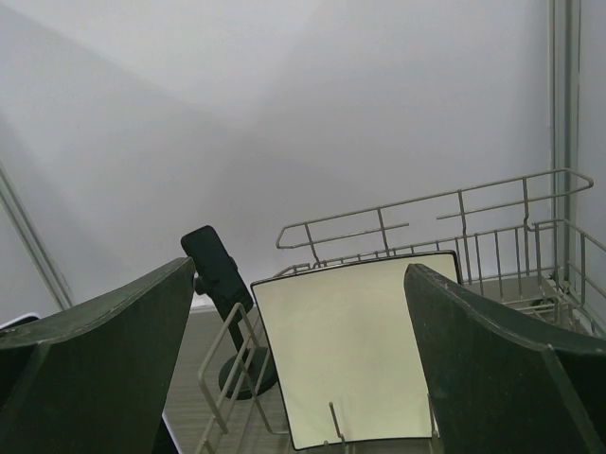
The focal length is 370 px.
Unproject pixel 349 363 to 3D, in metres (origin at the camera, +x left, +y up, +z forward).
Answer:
(-0.050, -0.151, 0.407)

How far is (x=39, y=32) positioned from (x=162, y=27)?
27.0 cm

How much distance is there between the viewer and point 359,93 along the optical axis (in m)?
0.678

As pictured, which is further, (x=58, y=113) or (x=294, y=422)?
(x=58, y=113)

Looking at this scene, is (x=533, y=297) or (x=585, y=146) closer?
(x=585, y=146)

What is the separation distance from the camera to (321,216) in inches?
31.01

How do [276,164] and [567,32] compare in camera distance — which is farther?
[276,164]

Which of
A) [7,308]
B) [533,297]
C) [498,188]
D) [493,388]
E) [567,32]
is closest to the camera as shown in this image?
[493,388]

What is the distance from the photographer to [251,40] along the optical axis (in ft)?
2.214

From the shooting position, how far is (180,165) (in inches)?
31.43

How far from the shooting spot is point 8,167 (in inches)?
34.62

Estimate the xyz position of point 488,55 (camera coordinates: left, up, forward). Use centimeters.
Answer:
(-31.0, 28.9, 61.9)

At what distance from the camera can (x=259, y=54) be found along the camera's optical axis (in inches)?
26.87

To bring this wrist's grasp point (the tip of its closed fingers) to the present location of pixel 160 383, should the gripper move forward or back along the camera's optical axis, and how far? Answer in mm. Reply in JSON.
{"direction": "back", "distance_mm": 33}

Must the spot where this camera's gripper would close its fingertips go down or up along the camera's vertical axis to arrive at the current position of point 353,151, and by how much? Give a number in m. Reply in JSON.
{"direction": "up", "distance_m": 0.164}

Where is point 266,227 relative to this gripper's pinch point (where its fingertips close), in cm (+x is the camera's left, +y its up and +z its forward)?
(8.1, 1.6, 67.2)

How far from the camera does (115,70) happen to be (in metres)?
0.742

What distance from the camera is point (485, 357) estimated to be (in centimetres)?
8.2

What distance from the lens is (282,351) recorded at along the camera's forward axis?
415 millimetres

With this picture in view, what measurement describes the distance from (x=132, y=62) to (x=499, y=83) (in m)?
0.690

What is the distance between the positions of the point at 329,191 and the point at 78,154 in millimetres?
575

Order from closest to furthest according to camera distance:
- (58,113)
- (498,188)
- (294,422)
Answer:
(294,422)
(498,188)
(58,113)

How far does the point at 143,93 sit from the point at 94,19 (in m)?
0.157

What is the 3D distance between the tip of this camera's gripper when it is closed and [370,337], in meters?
0.276

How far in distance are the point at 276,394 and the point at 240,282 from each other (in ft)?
0.612

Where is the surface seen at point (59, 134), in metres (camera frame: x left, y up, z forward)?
(0.549, 0.206, 0.821)

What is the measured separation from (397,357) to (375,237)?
1.362 feet
